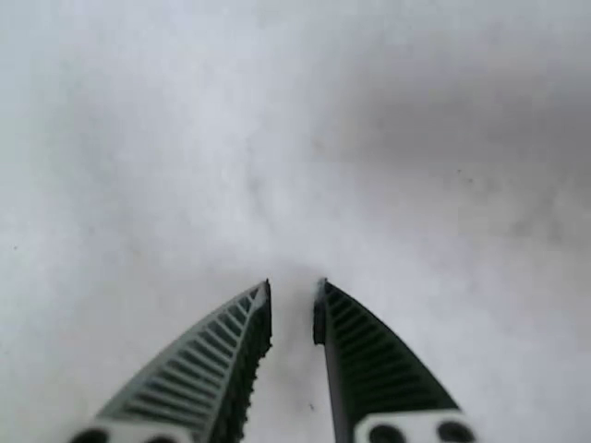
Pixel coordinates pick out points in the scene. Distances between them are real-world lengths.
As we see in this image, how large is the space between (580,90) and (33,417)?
0.248 metres

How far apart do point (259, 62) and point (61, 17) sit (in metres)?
0.091

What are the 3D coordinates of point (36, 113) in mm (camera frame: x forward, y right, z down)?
(179, -111, -46)

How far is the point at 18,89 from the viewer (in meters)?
0.180

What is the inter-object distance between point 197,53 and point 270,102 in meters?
0.034

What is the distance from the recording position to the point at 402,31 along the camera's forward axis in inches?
5.56

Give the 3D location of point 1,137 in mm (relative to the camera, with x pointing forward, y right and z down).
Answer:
(182, -128, -37)

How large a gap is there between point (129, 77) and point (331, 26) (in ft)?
0.271

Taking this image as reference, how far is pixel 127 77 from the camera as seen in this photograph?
0.168m

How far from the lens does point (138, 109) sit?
17.2cm

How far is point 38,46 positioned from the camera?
17.8cm

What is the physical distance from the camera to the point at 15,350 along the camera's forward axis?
0.620 ft

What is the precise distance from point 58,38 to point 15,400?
0.529 ft

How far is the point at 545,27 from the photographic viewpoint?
0.430 feet

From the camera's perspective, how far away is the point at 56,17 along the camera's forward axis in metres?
0.176

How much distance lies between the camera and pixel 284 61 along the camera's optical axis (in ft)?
0.498

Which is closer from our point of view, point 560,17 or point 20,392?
point 560,17

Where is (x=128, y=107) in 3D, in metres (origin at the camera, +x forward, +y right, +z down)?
(0.170, -0.067, -0.046)

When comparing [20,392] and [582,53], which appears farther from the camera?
[20,392]

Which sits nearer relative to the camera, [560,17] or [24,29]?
[560,17]

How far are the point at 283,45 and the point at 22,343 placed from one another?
171 millimetres
